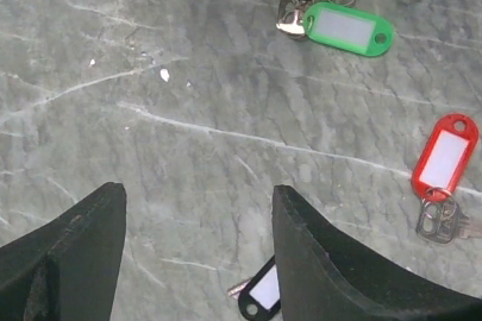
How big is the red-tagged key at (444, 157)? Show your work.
True span ≈ 4.9 cm
Edge pixels: (425, 199), (464, 116)
Span in the image = √((464 − 425)² + (199 − 116)²) = 92 px
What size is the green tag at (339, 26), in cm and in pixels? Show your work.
True span ≈ 4.8 cm
Edge pixels: (305, 16), (391, 41)
Span in the image = √((391 − 305)² + (41 − 16)²) = 90 px
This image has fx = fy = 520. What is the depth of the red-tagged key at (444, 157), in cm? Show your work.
Distance = focal length × true span ÷ span in the image = 520 × 4.9 ÷ 92 = 27.7 cm
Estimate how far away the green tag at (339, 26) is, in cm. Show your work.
Distance = focal length × true span ÷ span in the image = 520 × 4.8 ÷ 90 = 27.7 cm
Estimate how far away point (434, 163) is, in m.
0.271
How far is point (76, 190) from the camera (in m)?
0.305
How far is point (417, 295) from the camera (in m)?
0.072
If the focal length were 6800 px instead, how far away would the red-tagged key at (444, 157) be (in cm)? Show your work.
Distance = focal length × true span ÷ span in the image = 6800 × 4.9 ÷ 92 = 362.2 cm
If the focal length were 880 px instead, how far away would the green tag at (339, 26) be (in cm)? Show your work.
Distance = focal length × true span ÷ span in the image = 880 × 4.8 ÷ 90 = 46.9 cm
